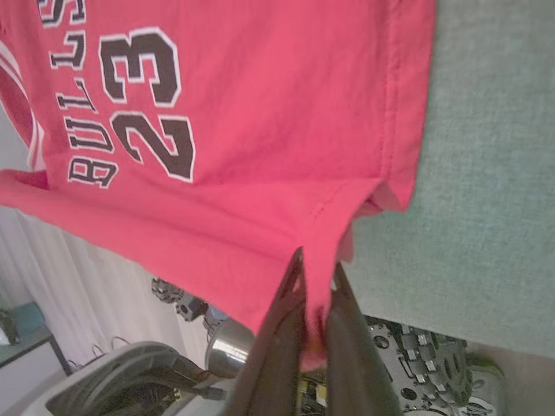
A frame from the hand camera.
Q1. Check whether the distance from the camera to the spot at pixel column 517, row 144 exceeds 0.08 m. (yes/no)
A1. yes

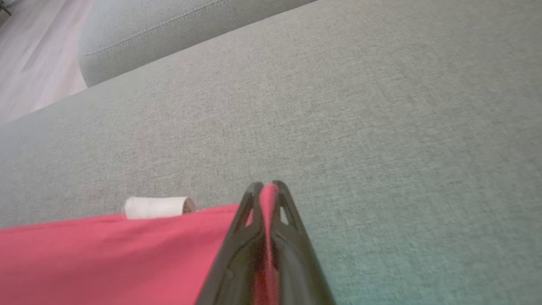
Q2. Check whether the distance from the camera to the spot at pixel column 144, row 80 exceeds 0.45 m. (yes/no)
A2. no

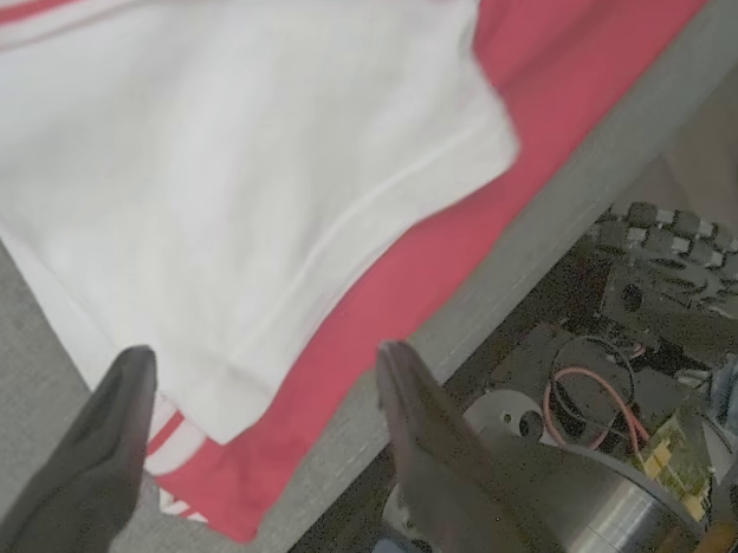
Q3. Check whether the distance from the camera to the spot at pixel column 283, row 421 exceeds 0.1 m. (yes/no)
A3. yes

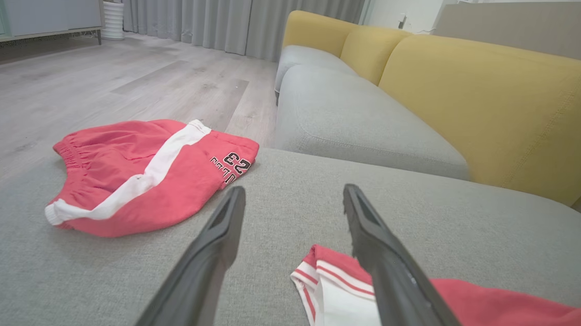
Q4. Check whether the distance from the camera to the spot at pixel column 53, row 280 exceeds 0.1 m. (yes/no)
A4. yes

